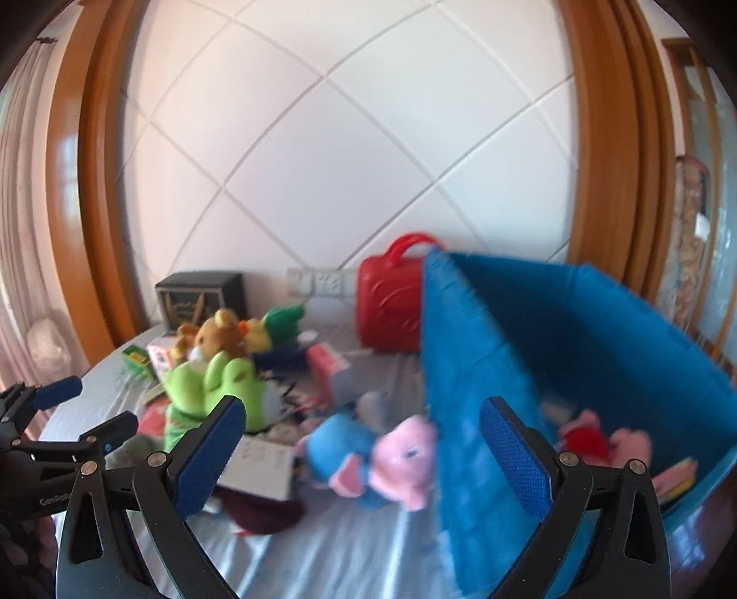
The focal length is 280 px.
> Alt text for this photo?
Robot grippers in front of a cluttered table of plush toys beside an open fabric bin.
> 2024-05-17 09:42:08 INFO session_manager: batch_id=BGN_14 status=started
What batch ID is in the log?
The batch ID is BGN_14.
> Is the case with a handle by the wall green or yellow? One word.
Red
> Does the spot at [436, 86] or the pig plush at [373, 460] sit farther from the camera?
The spot at [436, 86].
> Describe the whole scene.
A pile of plush toys and small boxes sits on a table covered with a pale, shiny cloth, against a white wall with diagonal lines. An open blue bin holding a few items stands on the right, with a red case behind it. Black gripper jaws with blue pads reach in from the bottom, and part of another gripper shows at the left.
